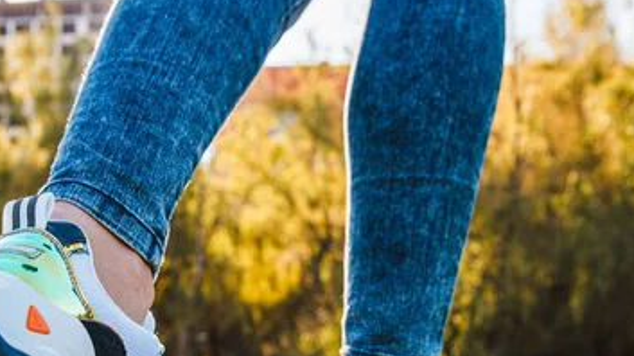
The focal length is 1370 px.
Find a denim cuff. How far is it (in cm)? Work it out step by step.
Position in the image: (112, 218)
Opposite edges: (54, 180), (162, 256)
Apparent span = √((162 − 54)² + (256 − 180)²) = 132 px
Actual span ≈ 8.6 cm
Distance = focal length × actual span ÷ apparent span = 1370 × 8.6 ÷ 132 = 89.3 cm
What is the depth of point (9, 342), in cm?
79.2
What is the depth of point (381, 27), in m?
1.088
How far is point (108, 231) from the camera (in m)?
0.890
